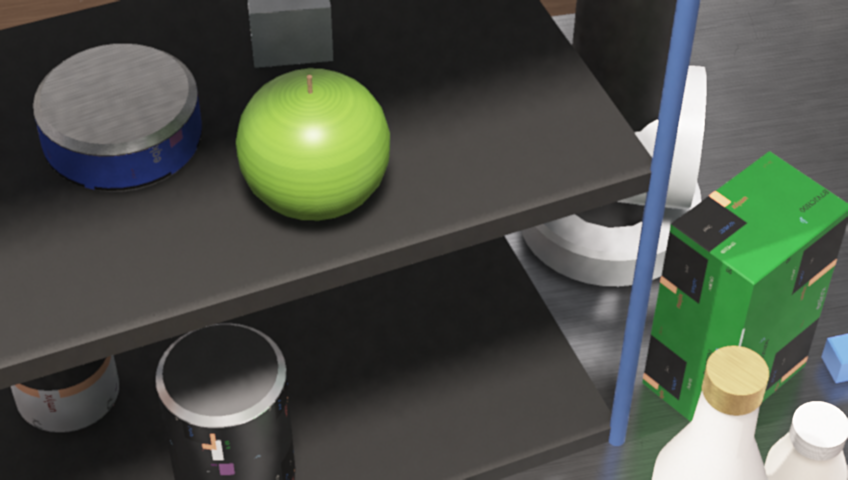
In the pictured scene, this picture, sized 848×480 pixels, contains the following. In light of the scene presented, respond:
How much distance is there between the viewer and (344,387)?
1040 millimetres

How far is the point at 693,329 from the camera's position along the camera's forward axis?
984 mm

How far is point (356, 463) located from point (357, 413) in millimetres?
38

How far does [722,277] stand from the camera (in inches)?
36.78

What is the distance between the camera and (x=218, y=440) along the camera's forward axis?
2.950ft

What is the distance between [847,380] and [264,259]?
17.82 inches

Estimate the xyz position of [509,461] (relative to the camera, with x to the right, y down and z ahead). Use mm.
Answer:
(54, 139, 1002)

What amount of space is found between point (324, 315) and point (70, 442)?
18.8 centimetres

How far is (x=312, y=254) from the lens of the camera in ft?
2.647

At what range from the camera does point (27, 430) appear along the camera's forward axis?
1016 millimetres

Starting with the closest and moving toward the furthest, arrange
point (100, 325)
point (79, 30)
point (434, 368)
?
point (100, 325) → point (79, 30) → point (434, 368)

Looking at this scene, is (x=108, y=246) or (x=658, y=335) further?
(x=658, y=335)

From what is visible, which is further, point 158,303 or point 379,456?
point 379,456

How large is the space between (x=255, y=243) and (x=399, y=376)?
0.853ft

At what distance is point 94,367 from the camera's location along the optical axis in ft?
3.225

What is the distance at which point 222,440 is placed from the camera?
0.899 metres

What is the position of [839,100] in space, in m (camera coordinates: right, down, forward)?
(0.324, -0.109, 1.248)
